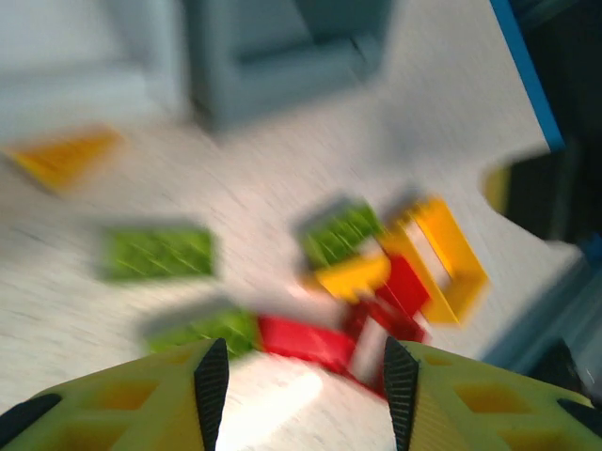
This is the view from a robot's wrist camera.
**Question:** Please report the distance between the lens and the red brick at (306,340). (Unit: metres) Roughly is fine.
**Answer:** About 0.24 m

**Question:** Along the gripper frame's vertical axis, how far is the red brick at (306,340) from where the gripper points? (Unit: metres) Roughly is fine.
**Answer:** 0.10 m down

